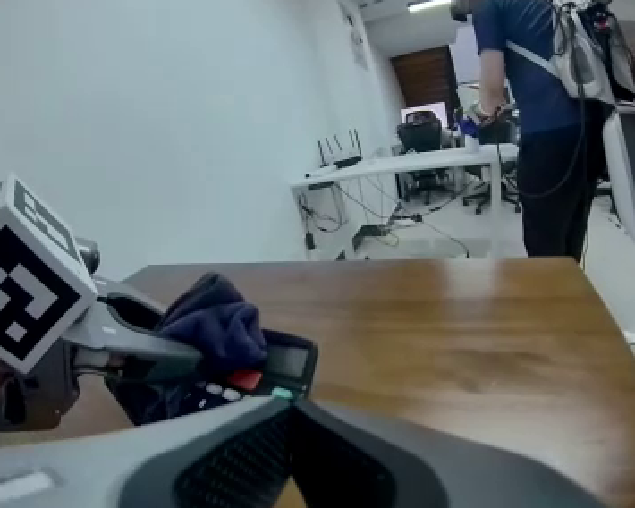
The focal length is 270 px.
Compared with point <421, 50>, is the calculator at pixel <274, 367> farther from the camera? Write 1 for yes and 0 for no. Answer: 0
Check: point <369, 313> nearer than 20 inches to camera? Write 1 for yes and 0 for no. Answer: 1
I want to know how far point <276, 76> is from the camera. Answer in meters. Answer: 1.350 meters.
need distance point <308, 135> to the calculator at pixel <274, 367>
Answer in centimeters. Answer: 163.1 centimeters.
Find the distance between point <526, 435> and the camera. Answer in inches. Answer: 5.6 inches.
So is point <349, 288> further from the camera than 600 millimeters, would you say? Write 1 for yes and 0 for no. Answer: 0
